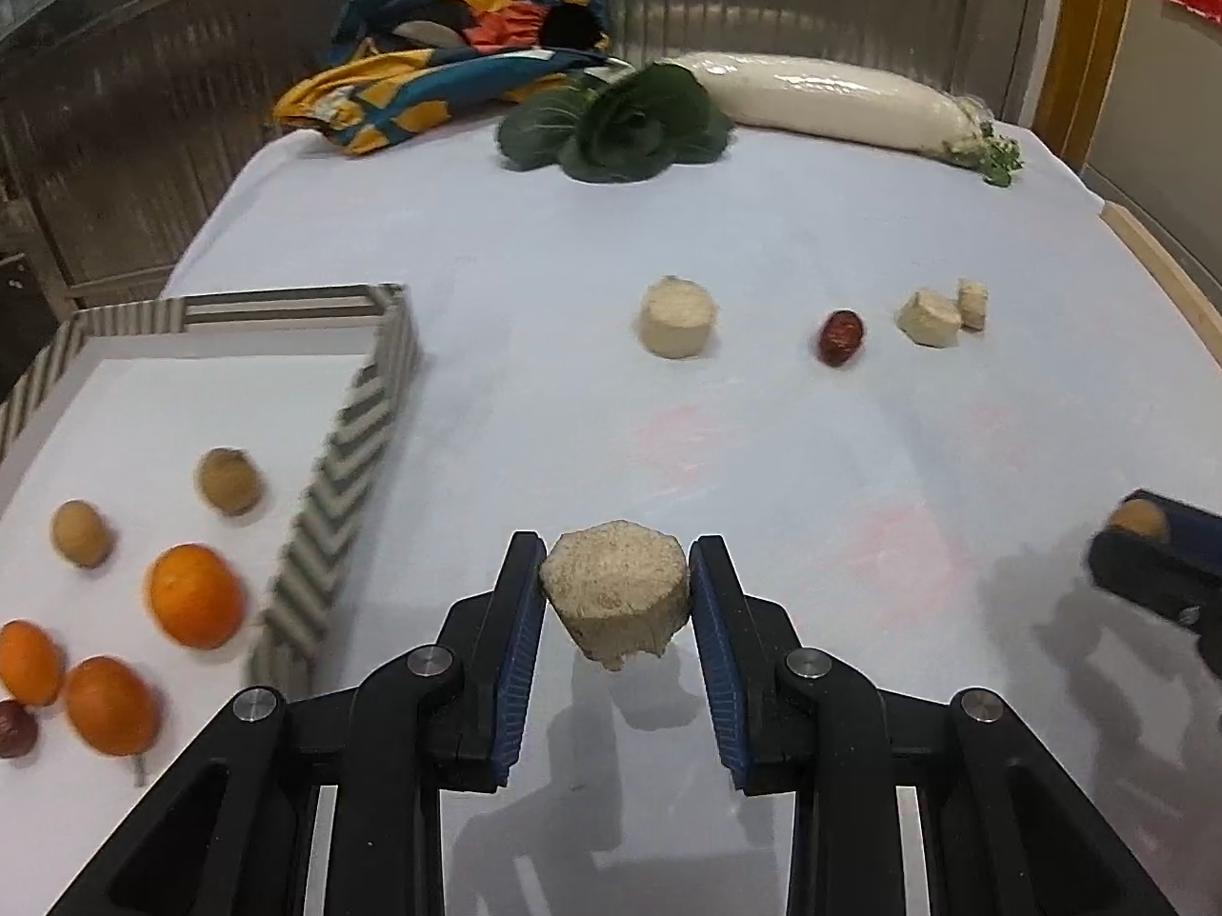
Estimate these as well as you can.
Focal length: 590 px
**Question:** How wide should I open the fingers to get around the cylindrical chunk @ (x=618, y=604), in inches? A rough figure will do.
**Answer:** Approximately 1 in.

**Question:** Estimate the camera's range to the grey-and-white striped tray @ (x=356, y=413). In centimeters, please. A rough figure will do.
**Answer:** The camera is 18 cm from the grey-and-white striped tray @ (x=356, y=413).

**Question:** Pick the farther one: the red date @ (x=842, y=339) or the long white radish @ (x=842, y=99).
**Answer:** Probably the long white radish.

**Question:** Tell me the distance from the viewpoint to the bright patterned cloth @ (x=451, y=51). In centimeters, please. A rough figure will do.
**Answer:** Around 42 cm.

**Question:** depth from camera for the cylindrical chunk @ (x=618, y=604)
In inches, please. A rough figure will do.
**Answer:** It's roughly 4 in from the lens.

